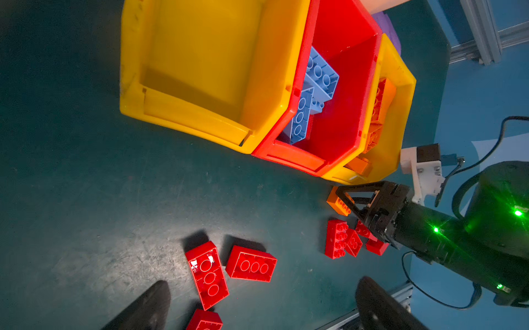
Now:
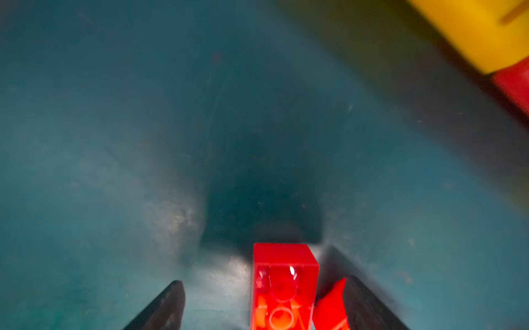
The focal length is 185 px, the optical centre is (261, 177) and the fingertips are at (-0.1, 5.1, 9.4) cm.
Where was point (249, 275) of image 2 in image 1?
[188, 269]
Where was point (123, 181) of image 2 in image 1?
[93, 260]
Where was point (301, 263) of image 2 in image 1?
[209, 250]
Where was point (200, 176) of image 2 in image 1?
[142, 236]
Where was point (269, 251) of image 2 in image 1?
[193, 252]
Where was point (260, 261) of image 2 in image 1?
[190, 259]
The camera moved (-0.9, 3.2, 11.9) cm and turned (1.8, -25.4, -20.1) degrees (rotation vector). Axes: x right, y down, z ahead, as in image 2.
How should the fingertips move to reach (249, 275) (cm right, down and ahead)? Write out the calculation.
Same point in image 1: (188, 269)
Lens distortion: small, but non-square pixels can throw off triangulation
Depth ≈ 11.4 cm
Right of the camera ≈ -0.7 cm
Down from the camera ≈ 5.6 cm
Offset = (right, down, depth) − fingertips = (-0.7, 5.6, 11.4) − (-0.1, 5.1, 9.4) = (-0.6, 0.5, 2.0) cm
Between the fingers? no
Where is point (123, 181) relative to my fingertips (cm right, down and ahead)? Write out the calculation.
Same point in image 1: (93, 260)
Lens distortion: small
With the camera's turn undone = (93, 260) rotated by (-1.8, 25.4, 20.1) degrees = (190, 210)
Parallax in x = 190 − 123 = 67 px
Pixels from centre = 190 − 261 = -71 px
Depth = (focal length × move right − pixels from centre × move ahead) ÷ parallax = (185 × (-0.9) − (-71) × 11.9) ÷ 67 = (-166.5 − (-844.9)) ÷ 67 = 678.4 ÷ 67 = 10.1 cm
Right of the camera = (x − centre x) × depth ÷ focal length = (123 − 261) × 10.1 ÷ 185 = -7.5 cm
Down from the camera = (y − centre y) × depth ÷ focal length = (181 − 177) × 10.1 ÷ 185 = 0.2 cm
Offset = (right, down, depth) − fingertips = (-7.5, 0.2, 10.1) − (-0.1, 5.1, 9.4) = (-7.4, -4.9, 0.7) cm
Between the fingers? no
